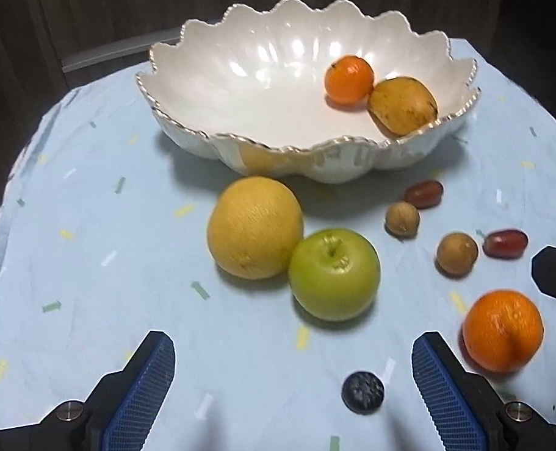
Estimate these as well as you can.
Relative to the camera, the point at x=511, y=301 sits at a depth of 16.2 centimeters.
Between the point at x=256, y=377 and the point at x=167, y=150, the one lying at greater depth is the point at x=167, y=150.
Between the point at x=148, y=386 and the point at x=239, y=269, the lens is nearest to the point at x=148, y=386.
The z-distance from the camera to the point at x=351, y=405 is 15.9 centimeters.
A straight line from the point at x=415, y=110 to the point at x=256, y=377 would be 22.0 centimeters long.
